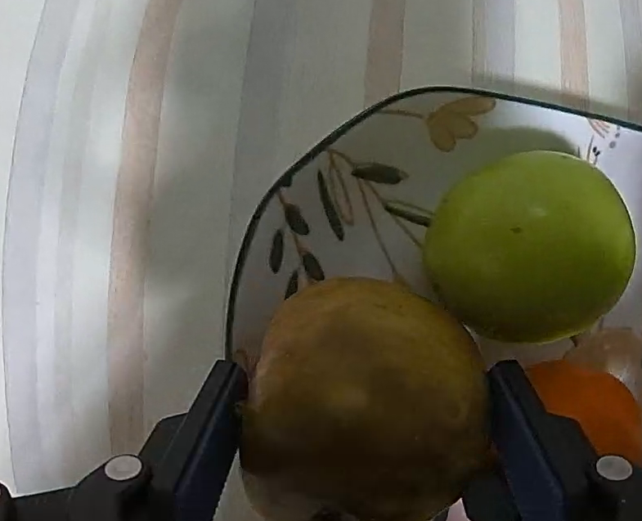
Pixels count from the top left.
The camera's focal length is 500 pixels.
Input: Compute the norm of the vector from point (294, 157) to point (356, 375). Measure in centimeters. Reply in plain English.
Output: Just about 9.1 cm.
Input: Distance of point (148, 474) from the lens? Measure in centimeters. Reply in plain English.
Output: 7.9 cm from the camera.
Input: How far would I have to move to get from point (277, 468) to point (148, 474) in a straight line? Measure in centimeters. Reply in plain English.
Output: Roughly 3.0 cm.
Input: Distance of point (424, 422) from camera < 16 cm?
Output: yes
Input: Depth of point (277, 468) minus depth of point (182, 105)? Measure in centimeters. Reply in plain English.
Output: Approximately -6.1 cm.
